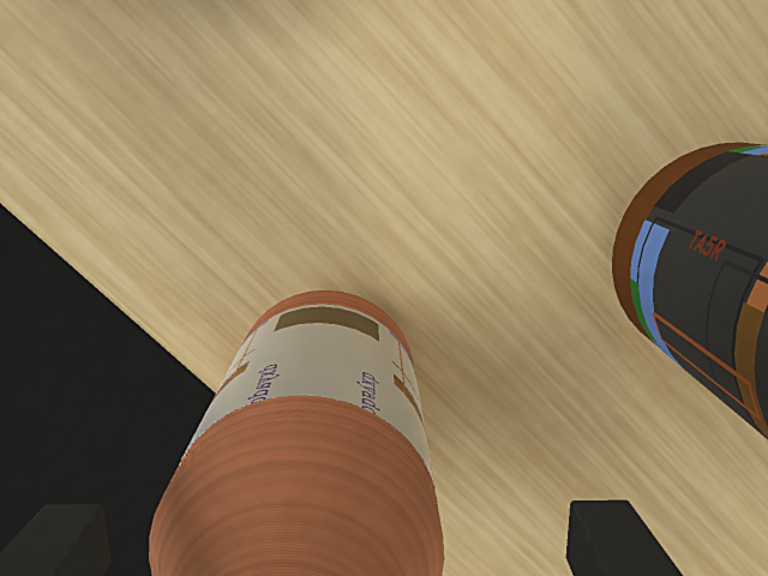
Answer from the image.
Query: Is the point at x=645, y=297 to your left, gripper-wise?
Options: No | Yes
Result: No
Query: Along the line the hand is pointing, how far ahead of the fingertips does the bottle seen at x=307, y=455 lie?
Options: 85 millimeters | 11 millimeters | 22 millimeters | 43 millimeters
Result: 11 millimeters
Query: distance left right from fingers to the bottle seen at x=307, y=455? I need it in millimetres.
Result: 6 millimeters left.
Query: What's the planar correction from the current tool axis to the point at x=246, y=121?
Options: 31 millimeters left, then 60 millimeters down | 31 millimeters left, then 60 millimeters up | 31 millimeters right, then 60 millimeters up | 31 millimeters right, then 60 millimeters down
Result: 31 millimeters left, then 60 millimeters up
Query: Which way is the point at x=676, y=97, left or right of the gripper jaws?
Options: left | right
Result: right
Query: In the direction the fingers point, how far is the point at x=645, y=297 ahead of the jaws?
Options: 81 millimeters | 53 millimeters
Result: 81 millimeters
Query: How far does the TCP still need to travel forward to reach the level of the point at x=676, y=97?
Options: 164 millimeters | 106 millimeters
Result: 106 millimeters
